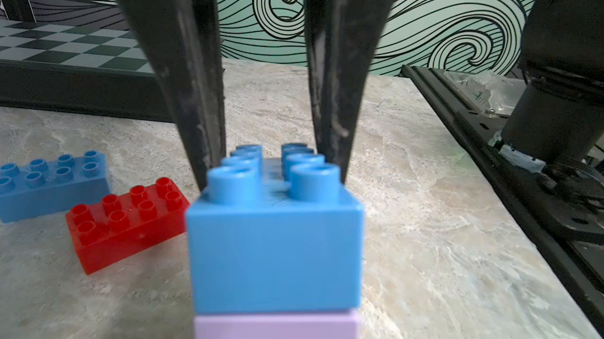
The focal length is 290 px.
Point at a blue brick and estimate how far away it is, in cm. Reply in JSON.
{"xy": [41, 188], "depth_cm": 18.3}
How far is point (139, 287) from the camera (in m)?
0.156
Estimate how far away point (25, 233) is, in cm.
17.9
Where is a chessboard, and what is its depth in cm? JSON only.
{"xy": [88, 47], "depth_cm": 35.0}
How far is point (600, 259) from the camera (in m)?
0.190
